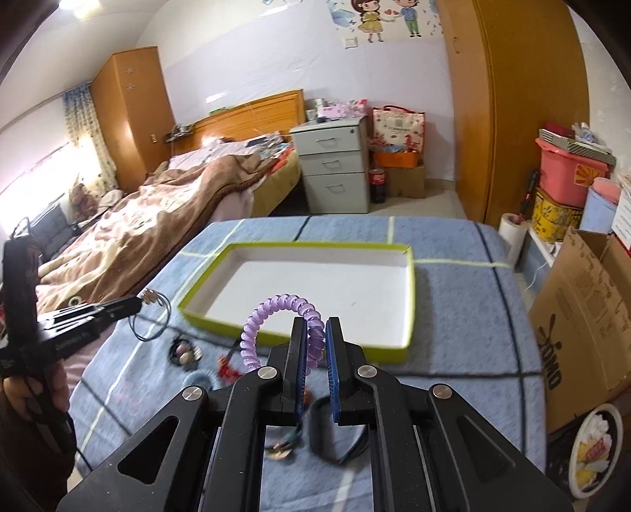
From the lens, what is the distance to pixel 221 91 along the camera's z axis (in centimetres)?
160.2

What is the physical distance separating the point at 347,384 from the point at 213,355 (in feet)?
0.765

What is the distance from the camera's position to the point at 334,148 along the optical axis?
123.7 cm

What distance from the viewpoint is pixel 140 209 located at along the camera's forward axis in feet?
3.675

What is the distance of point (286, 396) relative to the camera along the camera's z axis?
66 millimetres

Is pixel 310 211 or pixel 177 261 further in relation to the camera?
pixel 310 211

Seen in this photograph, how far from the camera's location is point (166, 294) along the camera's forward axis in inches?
14.06

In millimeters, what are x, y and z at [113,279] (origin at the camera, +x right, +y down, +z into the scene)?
(-605, 44, 549)

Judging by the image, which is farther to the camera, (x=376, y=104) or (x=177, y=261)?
(x=376, y=104)

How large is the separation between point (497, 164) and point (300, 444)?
42.28 inches

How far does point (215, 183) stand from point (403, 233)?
2.563 feet

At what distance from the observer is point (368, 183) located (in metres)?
1.454

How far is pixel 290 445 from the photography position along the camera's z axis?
0.529 ft

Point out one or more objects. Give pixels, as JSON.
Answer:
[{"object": "green tray", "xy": [408, 299]}]

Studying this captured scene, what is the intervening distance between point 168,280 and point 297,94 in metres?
1.602

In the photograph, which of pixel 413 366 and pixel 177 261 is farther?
pixel 177 261

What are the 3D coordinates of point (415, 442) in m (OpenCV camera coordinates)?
(0.024, 0.042, 0.043)

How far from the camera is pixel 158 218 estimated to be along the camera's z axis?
2.603 ft
